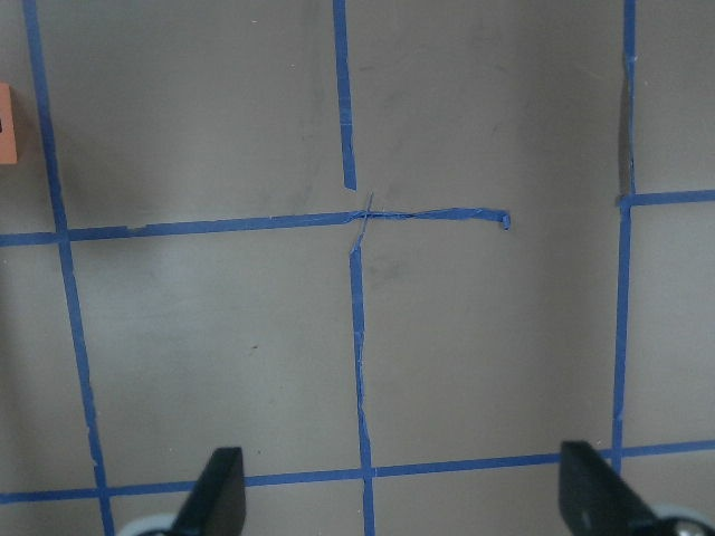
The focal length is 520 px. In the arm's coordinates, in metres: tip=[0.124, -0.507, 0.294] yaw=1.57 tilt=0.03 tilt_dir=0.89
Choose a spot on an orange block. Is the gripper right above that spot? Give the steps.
Orange block: at (8, 151)
Going straight down, the gripper lands at: (365, 296)
Gap right in the picture ≈ -0.285 m
Gap up in the picture ≈ 0.128 m
Picture right, in the arm's axes = (cos(yaw), sin(yaw)) = (cos(1.57), sin(1.57)) = (0.001, 1.000)
Picture up, in the arm's axes = (-sin(yaw), cos(yaw)) = (-1.000, 0.001)
Move = gap right × picture right + gap up × picture up = -0.285 × (0.001, 1.000) + 0.128 × (-1.000, 0.001) = (-0.128, -0.285) m
Target = tip + move = (0.124, -0.507) + (-0.128, -0.285) = (-0.004, -0.792) m
Length of the move = √((-0.128)² + (-0.285)²) = 0.312 m
Lined up (within 0.02 m)? 0.312 ≥ 0.02, so no
